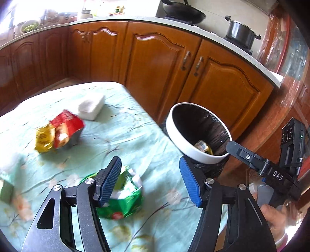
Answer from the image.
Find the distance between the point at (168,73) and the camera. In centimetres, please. around 61.4 centimetres
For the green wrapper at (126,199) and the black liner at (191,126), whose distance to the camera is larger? the black liner
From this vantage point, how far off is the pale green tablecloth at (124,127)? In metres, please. around 0.265 metres
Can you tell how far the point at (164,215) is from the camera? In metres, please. around 0.153 metres
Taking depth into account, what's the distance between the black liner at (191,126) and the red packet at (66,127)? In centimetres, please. around 36.5 centimetres
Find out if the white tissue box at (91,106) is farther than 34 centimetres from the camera no
